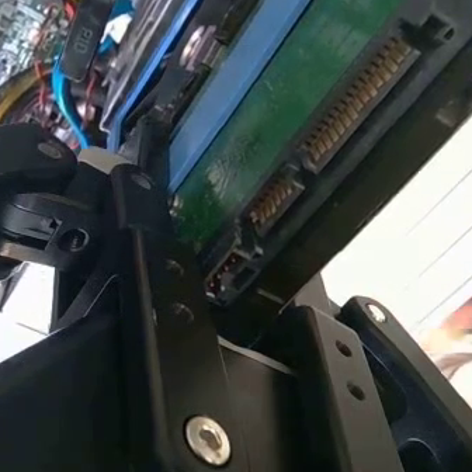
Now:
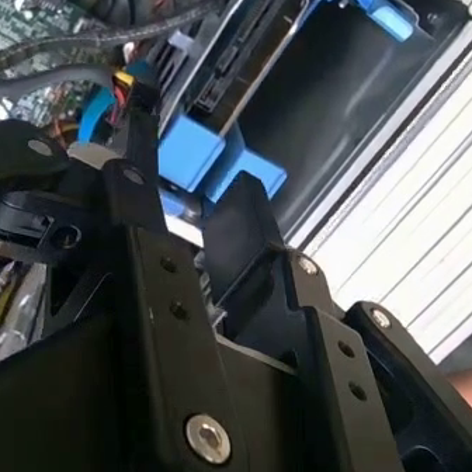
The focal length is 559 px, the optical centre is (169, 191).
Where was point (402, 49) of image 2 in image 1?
out of view
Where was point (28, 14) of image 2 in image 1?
out of view
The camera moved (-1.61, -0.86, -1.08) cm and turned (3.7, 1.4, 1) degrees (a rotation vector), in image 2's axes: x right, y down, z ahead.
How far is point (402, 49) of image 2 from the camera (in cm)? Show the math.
Same point in image 1: out of view, so can't triangulate
Depth: about 22.4 cm
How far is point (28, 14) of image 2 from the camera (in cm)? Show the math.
Same point in image 1: out of view, so can't triangulate
Depth: about 32.2 cm
